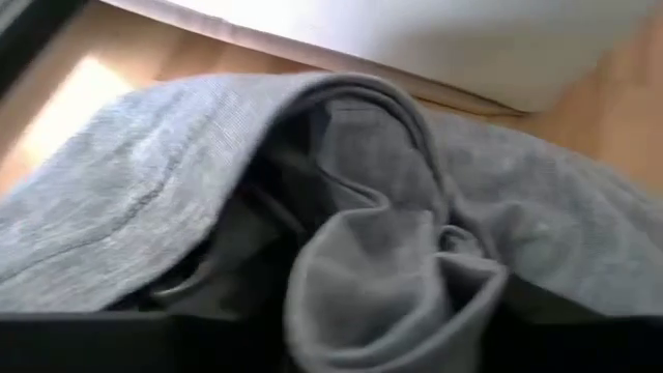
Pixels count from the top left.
Sideways, where's the grey cloth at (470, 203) compared to the fingertips, in centimeters?
3.2 to the right
wrist view, how much up or down to line the jaws with the grey cloth, in centimeters?
1.6 up
